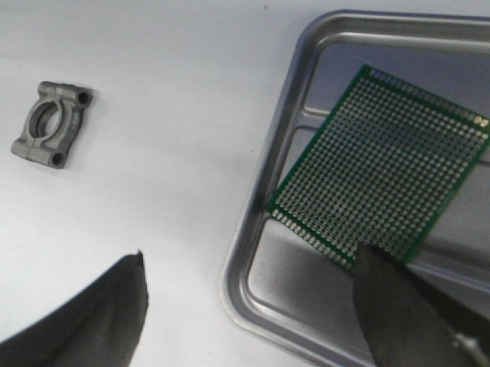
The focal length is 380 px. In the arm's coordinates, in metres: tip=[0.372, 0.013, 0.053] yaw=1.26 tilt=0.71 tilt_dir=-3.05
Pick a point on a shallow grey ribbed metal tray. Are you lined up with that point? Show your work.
Shallow grey ribbed metal tray: at (285, 292)
Going straight down, the gripper lands at: (290, 279)
Gap right in the image ≈ -0.003 m
Gap up in the image ≈ -0.005 m
Image right, in the arm's axes = (cos(yaw), sin(yaw)) = (cos(1.26), sin(1.26)) = (0.306, 0.952)
Image up, in the arm's axes = (-sin(yaw), cos(yaw)) = (-0.952, 0.306)
Move = gap right × image right + gap up × image up = -0.003 × (0.306, 0.952) + (-0.005) × (-0.952, 0.306) = (0.004, -0.004) m
Target = tip + move = (0.372, 0.013) + (0.004, -0.004) = (0.376, 0.009) m
Length of the move = √(0.004² + (-0.004)²) = 0.006 m
Lined up (within 0.02 m)? 0.006 < 0.02, so yes
